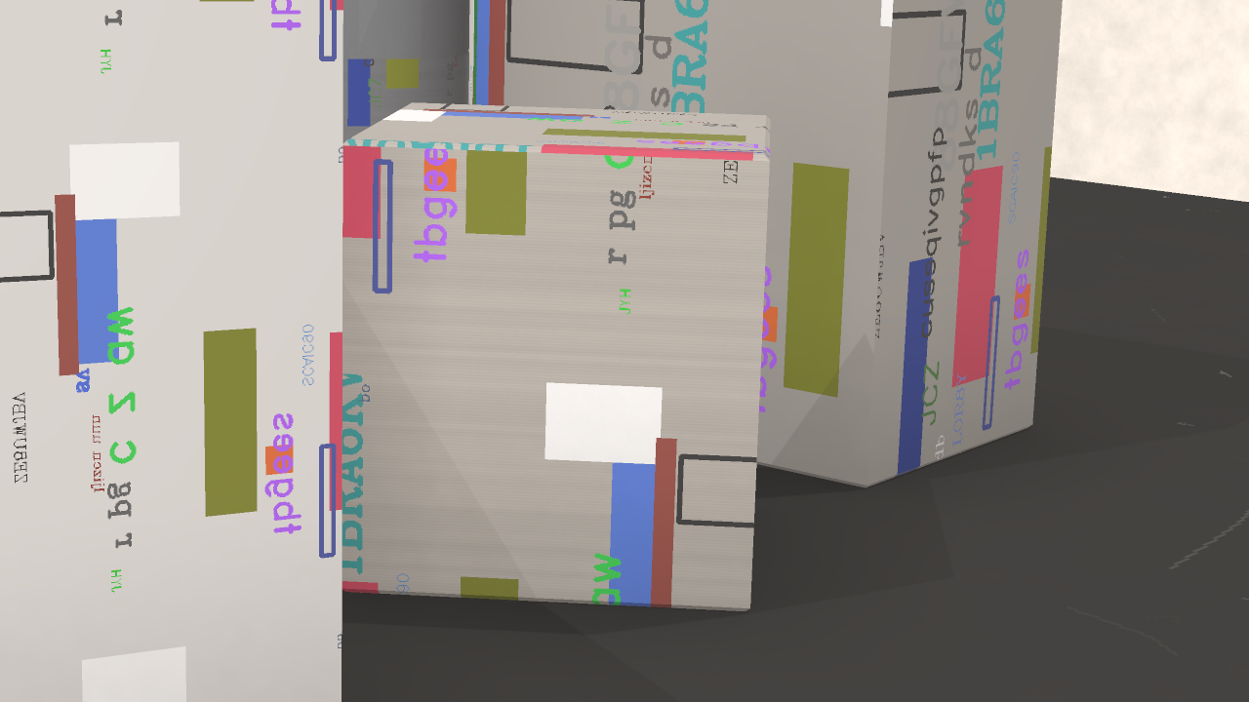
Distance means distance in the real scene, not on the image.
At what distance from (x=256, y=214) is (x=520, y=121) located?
4.61 inches

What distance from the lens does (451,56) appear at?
1.501 feet

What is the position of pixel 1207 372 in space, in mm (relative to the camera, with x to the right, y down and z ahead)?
(141, 5, 527)

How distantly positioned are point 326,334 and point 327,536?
2.5 cm

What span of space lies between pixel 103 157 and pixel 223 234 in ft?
0.054

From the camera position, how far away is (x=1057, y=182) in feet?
2.875

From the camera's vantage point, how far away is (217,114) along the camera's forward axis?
0.809ft

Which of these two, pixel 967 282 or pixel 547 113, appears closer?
pixel 547 113

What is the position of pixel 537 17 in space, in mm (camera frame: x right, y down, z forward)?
(-18, -69, 446)

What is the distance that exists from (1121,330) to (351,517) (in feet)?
0.966

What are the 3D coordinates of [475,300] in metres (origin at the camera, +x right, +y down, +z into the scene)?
(-0.023, -0.008, 0.333)

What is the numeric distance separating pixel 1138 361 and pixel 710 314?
0.236 meters

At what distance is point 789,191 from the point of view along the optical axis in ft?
1.360

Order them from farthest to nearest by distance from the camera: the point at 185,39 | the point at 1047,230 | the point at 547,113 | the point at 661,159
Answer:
the point at 1047,230 → the point at 547,113 → the point at 661,159 → the point at 185,39

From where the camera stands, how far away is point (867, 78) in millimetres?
400

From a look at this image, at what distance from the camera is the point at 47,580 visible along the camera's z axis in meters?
0.248

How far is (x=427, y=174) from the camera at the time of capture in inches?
12.97

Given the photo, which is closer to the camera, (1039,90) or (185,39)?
(185,39)

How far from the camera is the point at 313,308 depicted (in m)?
0.257

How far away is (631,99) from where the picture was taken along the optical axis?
435 millimetres

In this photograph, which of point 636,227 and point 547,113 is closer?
point 636,227

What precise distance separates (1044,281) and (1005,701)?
13.99 inches

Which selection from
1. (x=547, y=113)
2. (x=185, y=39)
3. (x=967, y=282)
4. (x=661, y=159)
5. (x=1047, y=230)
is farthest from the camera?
(x=1047, y=230)
